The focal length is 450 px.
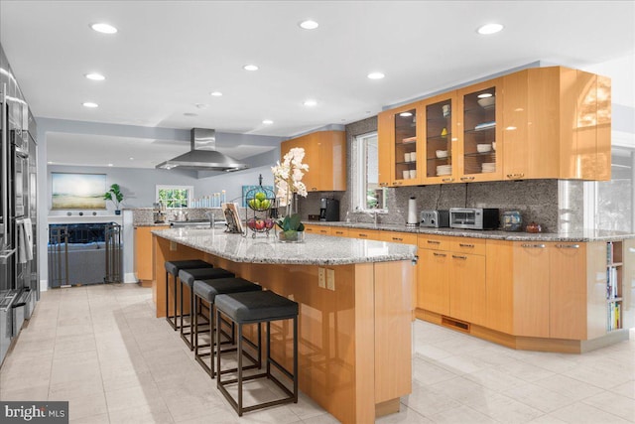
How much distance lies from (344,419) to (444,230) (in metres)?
2.36

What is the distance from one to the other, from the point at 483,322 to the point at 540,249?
2.55ft

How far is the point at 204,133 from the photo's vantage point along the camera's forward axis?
23.7ft

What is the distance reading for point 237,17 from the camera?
9.96ft

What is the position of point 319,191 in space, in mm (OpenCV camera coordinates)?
(40, -335, 7203)

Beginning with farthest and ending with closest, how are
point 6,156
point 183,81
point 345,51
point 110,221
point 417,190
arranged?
point 110,221 > point 417,190 > point 183,81 > point 345,51 > point 6,156

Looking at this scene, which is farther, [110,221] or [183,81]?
[110,221]

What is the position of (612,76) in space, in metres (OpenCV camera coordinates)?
(3.06, -1.40, 4.64)

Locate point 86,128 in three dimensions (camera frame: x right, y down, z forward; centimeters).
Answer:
(-335, -121, 651)

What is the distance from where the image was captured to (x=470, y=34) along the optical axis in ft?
10.9

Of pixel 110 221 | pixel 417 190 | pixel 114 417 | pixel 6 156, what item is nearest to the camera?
pixel 114 417

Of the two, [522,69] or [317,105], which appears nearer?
[522,69]

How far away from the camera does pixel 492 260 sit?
12.2ft

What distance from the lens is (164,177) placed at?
1434 cm

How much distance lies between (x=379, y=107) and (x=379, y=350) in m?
3.98

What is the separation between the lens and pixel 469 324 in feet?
13.1

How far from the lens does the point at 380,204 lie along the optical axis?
247 inches

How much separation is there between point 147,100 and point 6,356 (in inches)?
121

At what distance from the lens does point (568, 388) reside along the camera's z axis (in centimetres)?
281

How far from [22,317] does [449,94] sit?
4433 millimetres

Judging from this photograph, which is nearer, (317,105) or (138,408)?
(138,408)

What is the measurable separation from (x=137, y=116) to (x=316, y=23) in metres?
3.93

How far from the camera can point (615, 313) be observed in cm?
364
